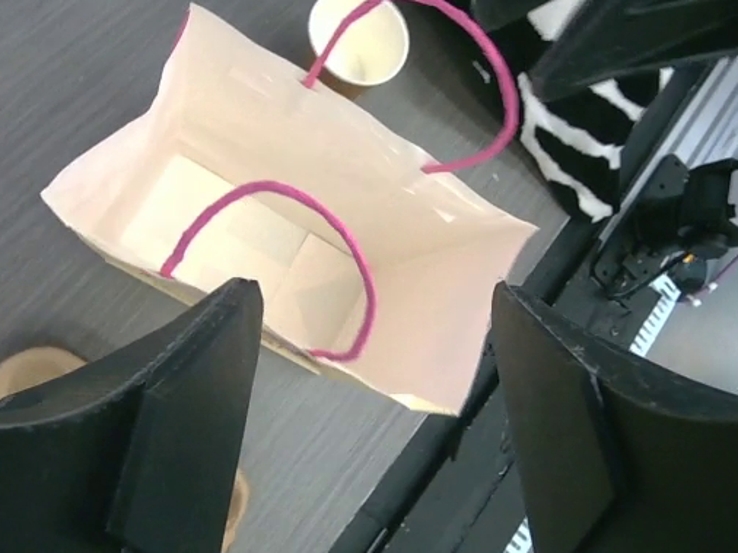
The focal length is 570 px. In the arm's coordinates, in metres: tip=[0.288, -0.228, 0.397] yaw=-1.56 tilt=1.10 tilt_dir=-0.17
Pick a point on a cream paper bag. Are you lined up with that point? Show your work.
Cream paper bag: at (423, 331)
Spot straight below the gripper: (239, 319)
Error right in the image ≈ 0.093 m
Error up in the image ≈ -0.011 m
Image right, in the arm's axes = (cos(yaw), sin(yaw)) = (cos(-1.56), sin(-1.56)) = (0.011, -1.000)
Image up, in the arm's axes = (-sin(yaw), cos(yaw)) = (1.000, 0.011)
Move = error right * image right + error up * image up = 0.093 * (0.011, -1.000) + (-0.011) * (1.000, 0.011) = (-0.010, -0.093) m
Goal = tip + move = (0.288, -0.228) + (-0.010, -0.093) = (0.278, -0.321) m
Length of the move = sqrt((-0.010)^2 + (-0.093)^2) = 0.094 m
Lined up (within 0.02 m)? 0.094 >= 0.02, so no
